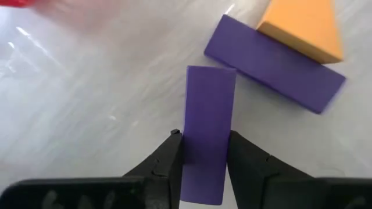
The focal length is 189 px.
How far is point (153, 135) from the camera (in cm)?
14.0
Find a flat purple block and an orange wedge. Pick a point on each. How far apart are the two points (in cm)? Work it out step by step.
Flat purple block: pixel (206, 98), depth ≈ 9.3 cm
Orange wedge: pixel (302, 29), depth ≈ 8.8 cm
Offset in the image plane ≈ 5.5 cm
Depth offset = 9.3 − 8.8 = 0.5 cm
Distance = √(offset in the image plane² + depth offset²) = √(5.5² + 0.5²) = 5.5 cm
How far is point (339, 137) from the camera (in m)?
0.122
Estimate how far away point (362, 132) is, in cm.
12.0
